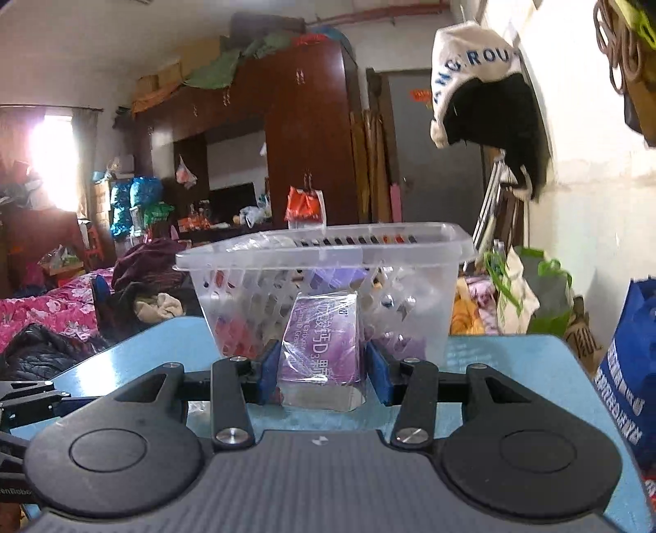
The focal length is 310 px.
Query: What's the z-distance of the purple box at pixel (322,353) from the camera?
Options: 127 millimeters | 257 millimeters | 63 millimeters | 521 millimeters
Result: 127 millimeters
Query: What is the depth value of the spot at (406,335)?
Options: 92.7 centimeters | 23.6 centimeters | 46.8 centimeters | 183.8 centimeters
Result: 23.6 centimeters
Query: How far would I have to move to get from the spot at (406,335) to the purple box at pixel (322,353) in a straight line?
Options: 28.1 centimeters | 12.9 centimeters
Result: 12.9 centimeters
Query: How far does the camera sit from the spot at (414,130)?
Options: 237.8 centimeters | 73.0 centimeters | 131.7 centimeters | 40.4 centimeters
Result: 237.8 centimeters
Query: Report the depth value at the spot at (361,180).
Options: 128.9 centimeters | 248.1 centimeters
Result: 248.1 centimeters
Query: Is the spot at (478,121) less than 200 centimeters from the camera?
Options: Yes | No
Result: Yes
